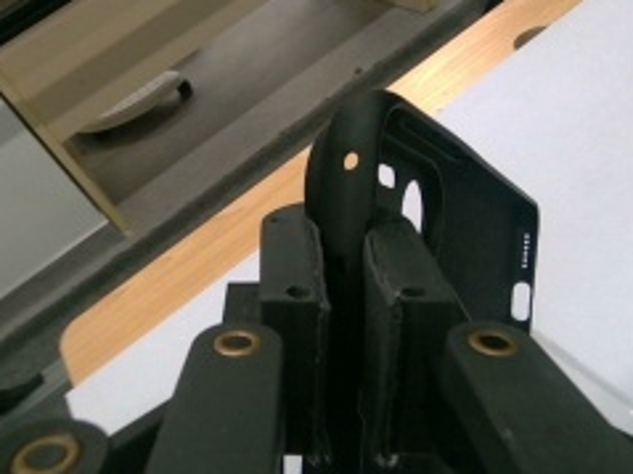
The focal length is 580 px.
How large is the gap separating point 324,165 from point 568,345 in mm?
297

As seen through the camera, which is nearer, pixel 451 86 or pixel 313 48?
pixel 451 86

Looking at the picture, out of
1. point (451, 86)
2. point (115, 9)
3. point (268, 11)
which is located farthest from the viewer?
point (268, 11)

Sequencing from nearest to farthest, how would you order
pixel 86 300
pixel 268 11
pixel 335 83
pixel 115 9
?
pixel 115 9 → pixel 86 300 → pixel 335 83 → pixel 268 11

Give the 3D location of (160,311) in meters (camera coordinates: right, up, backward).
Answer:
(-0.140, -0.066, -0.506)

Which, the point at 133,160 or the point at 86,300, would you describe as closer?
the point at 86,300

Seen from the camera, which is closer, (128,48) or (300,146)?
(128,48)

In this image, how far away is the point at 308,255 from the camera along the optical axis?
0.091m

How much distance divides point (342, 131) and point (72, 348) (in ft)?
1.560

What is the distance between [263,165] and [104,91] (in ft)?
1.515

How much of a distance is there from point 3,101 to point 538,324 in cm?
125.3

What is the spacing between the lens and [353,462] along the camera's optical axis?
0.096 meters

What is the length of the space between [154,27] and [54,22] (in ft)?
0.785

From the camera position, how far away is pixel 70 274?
5.048 feet

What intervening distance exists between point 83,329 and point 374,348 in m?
0.495

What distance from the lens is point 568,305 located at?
0.372m

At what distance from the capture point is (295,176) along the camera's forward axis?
56.6cm

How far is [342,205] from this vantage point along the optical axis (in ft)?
0.344

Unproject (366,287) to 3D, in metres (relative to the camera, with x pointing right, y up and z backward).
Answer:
(0.008, -0.008, -0.093)

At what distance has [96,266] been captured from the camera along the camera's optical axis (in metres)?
1.543

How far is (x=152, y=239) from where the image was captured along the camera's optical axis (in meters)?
1.541

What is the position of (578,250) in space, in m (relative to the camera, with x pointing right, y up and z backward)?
(0.173, -0.008, -0.395)

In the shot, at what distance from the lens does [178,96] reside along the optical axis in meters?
1.981
